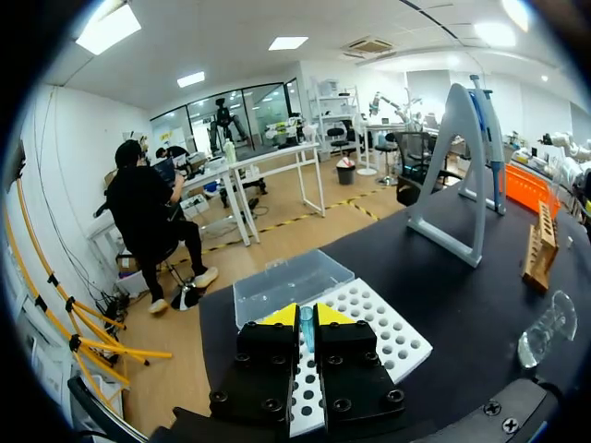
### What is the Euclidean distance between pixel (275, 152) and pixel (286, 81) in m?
4.56 m

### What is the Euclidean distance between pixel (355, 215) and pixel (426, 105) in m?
5.19 m

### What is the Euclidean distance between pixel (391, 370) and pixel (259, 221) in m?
2.14 m

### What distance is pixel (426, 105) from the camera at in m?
4.10 m

